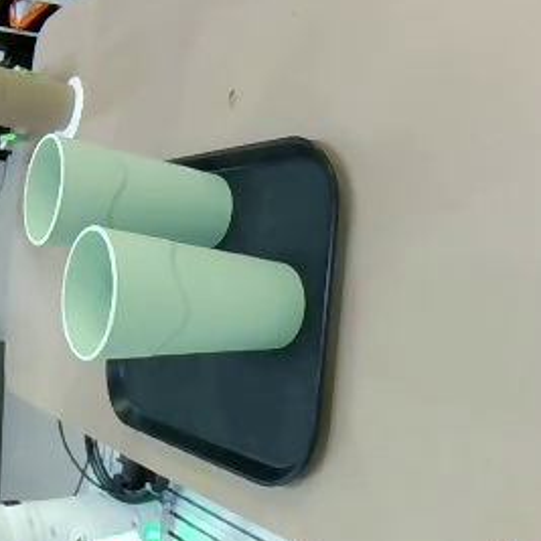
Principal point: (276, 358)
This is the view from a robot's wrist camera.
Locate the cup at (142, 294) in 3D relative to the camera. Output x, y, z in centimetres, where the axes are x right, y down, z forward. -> (-8.3, -4.3, 44.1)
